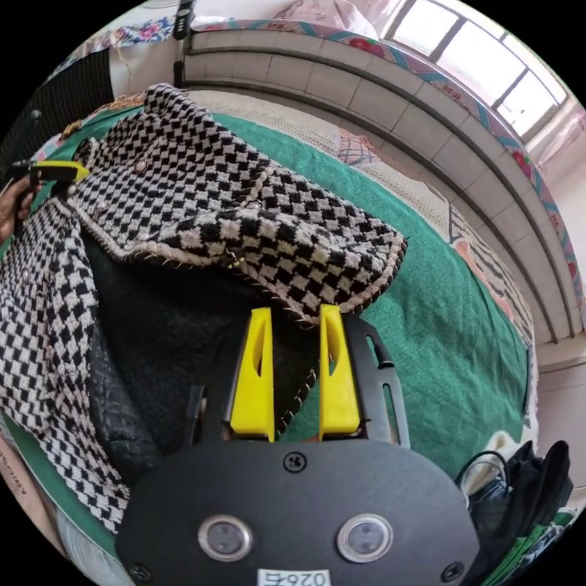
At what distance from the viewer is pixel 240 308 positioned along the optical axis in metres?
0.153

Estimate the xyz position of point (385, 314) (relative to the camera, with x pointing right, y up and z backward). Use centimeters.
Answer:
(9.9, -2.1, -19.3)

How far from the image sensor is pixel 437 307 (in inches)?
8.37

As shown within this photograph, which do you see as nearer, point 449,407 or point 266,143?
point 449,407

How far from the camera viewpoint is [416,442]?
0.145 metres

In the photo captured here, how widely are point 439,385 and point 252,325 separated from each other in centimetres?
23.3

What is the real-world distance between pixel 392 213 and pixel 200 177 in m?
0.254

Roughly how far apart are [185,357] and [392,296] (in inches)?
8.51

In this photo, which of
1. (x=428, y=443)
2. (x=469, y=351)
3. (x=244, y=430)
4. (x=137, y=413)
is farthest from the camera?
(x=469, y=351)

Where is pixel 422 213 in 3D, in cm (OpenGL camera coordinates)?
(24.9, 16.2, -31.6)

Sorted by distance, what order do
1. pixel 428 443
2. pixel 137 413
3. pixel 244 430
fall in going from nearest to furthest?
pixel 244 430 < pixel 137 413 < pixel 428 443

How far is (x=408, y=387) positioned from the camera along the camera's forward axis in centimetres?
16.7

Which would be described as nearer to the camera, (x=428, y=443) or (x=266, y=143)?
(x=428, y=443)

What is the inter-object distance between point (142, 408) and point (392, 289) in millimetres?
274

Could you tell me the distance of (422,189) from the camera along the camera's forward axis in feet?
1.163

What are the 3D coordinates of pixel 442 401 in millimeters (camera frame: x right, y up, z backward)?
(184, -127, -170)

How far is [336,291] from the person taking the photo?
5.93 inches

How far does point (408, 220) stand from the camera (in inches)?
9.85

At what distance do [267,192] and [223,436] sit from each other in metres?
0.207

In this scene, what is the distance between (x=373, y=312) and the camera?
0.620ft

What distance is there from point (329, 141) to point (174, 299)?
405 millimetres

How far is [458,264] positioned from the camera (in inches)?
10.09

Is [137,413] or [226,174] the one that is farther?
[226,174]
